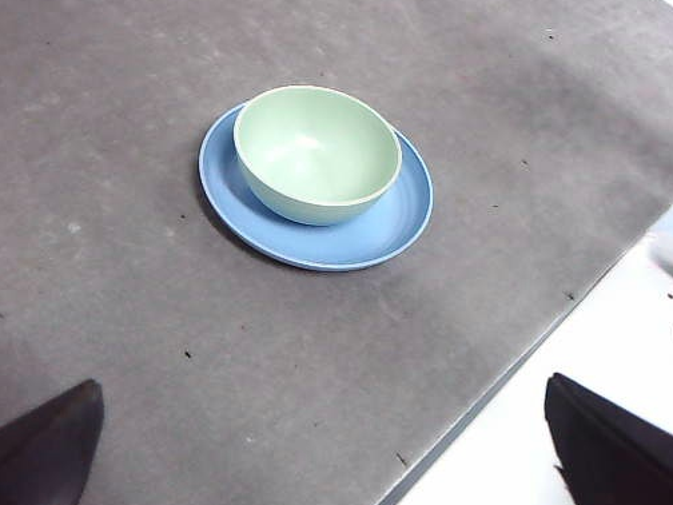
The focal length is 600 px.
1. What depth would a depth sensor at the camera report for pixel [502, 187]? Answer in a sentence.
Pixel [502, 187] sits about 23.1 inches away.
2. How much distance lies between the plate @ [405, 214] and the bowl @ [317, 154], point to point? Tell me briefly.
~4.0 inches
3. Please compare pixel [434, 24] and the bowl @ [317, 154] and say which is nearer to the camera. Tell me briefly.
Looks like the bowl @ [317, 154].
